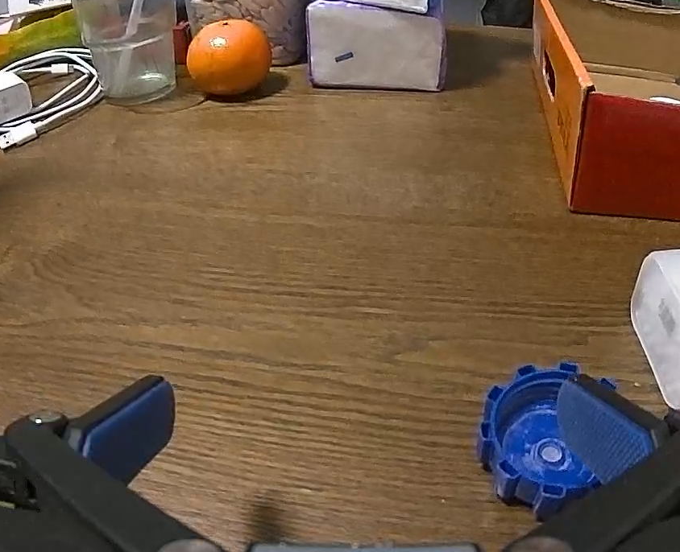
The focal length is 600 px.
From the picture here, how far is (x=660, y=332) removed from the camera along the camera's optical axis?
20.5 cm

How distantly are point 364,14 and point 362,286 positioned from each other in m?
0.224

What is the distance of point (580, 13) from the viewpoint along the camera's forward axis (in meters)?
0.423

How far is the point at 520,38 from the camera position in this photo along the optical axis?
0.517 meters

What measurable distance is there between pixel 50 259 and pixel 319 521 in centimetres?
20.1

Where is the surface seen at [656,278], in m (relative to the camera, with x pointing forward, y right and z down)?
(0.209, 0.121, 0.002)

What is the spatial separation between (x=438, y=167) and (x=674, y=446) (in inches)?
10.73

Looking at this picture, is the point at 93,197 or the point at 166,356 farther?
the point at 93,197

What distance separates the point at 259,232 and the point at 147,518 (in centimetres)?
23.7

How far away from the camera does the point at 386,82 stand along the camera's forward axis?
42.4 centimetres

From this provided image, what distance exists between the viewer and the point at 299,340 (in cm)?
24.3

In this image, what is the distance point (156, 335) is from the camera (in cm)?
24.8

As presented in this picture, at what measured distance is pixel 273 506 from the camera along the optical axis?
18.6 centimetres

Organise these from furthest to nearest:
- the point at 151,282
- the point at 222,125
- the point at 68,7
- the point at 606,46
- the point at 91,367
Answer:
1. the point at 68,7
2. the point at 606,46
3. the point at 222,125
4. the point at 151,282
5. the point at 91,367

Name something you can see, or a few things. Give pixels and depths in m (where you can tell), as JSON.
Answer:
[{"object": "glass", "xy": [126, 35]}, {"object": "blue cap", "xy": [532, 445], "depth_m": 0.186}]

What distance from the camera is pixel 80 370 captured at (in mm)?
233

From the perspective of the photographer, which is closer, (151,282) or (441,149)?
(151,282)

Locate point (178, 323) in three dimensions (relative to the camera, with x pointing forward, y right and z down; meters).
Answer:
(0.253, -0.069, 0.021)
